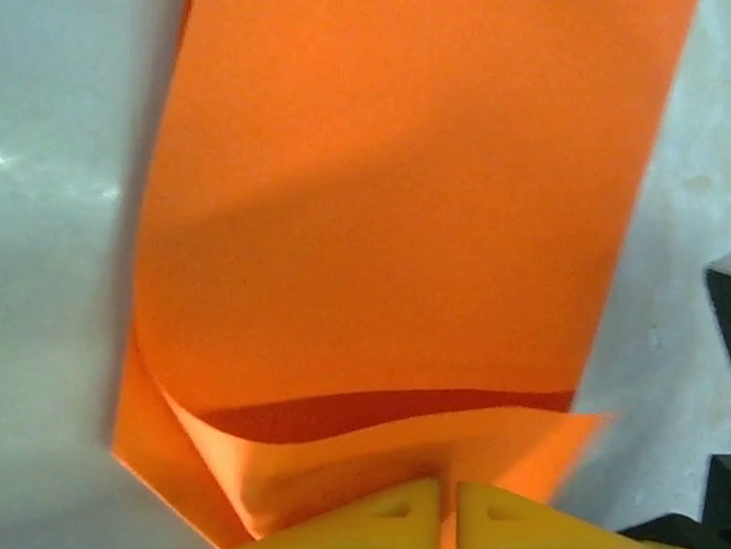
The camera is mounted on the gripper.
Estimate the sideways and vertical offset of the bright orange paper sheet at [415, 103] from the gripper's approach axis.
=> The gripper should go 0.004 metres left and 0.060 metres up.
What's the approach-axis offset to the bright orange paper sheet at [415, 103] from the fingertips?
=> 0.008 metres or so.
